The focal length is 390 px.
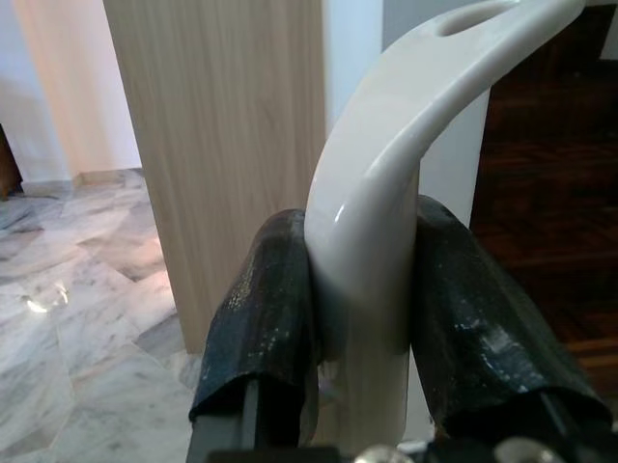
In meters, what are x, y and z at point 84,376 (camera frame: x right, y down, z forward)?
(-0.640, 0.429, 1.119)

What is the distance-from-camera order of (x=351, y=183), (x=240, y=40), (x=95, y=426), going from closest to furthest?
1. (x=351, y=183)
2. (x=240, y=40)
3. (x=95, y=426)

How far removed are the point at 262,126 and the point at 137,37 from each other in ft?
1.023

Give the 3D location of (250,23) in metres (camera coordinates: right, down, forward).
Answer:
(-0.119, -0.420, 0.808)

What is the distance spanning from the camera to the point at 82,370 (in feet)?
3.740

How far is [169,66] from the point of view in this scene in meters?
0.837

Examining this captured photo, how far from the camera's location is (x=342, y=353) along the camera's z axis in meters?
0.075

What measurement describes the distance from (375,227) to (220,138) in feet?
2.906

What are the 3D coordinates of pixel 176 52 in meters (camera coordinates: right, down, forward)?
(-0.280, -0.370, 0.828)

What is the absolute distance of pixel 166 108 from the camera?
867 millimetres

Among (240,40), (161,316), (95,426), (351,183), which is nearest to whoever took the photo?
(351,183)

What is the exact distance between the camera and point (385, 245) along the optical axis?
0.207 ft

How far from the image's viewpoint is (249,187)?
946mm

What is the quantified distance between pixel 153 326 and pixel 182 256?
434 mm

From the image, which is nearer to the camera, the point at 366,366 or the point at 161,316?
the point at 366,366

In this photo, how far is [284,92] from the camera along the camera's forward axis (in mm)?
861

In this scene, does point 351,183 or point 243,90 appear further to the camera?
point 243,90

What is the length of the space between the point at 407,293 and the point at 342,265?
0.014 m

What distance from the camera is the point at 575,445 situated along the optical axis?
72mm

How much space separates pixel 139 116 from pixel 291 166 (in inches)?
13.97

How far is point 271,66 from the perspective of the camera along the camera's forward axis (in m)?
0.840

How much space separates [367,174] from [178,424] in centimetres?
105.5

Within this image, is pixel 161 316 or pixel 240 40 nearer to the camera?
pixel 240 40
